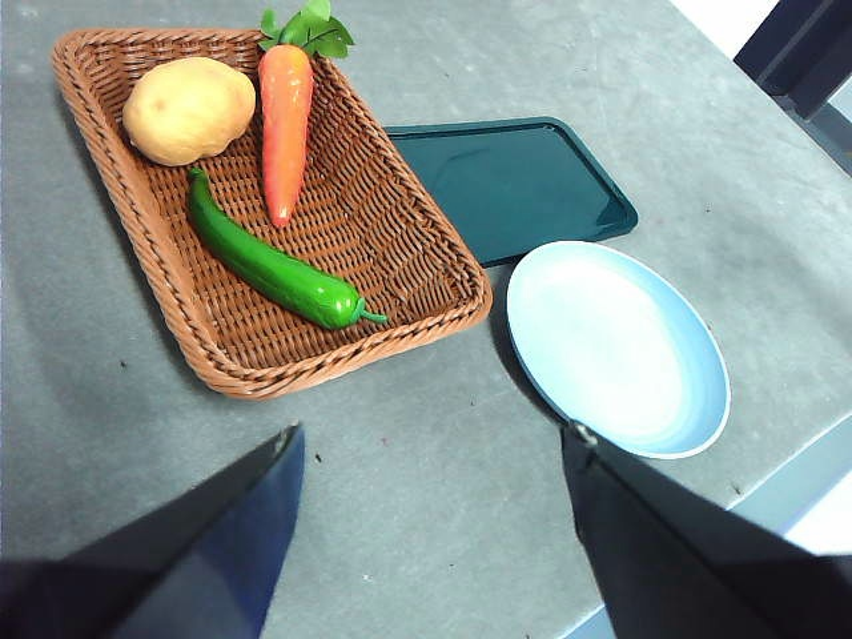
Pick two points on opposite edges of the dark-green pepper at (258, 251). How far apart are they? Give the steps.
Physical span ≈ 13.7 cm
Endpoints: (189, 199), (352, 324)
Apparent span = sqrt((352 - 189)^2 + (324 - 199)^2) = 205 px
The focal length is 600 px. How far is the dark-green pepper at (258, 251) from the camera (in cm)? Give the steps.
Distance = focal length * physical span / apparent span = 600 * 13.7 / 205 = 40.1 cm
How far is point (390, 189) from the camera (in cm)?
43.3
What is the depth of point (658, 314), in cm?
53.8
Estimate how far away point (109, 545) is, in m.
0.081
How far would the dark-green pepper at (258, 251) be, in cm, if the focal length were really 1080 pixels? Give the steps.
Distance = focal length * physical span / apparent span = 1080 * 13.7 / 205 = 72.2 cm
